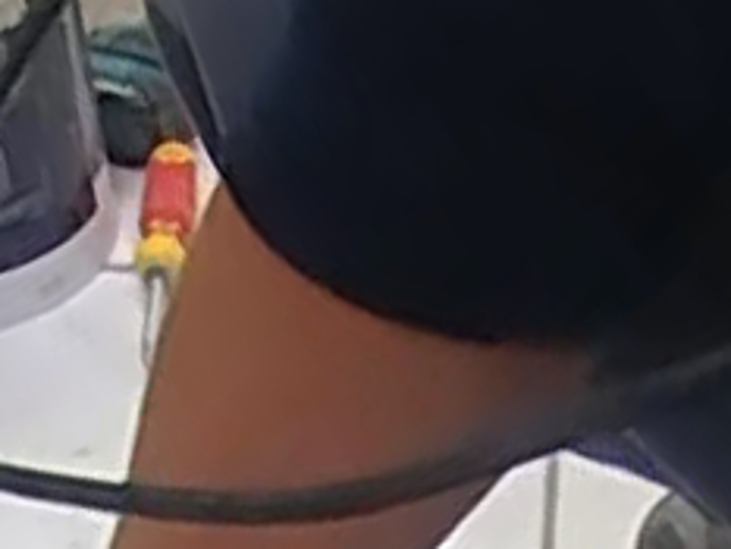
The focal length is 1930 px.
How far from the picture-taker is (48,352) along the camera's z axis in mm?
990

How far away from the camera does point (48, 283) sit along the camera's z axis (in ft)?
3.225

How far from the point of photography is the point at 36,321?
0.980 metres

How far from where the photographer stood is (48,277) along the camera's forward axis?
3.219 feet

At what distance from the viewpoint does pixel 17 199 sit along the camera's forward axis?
3.288ft

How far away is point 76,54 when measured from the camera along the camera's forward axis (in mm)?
982
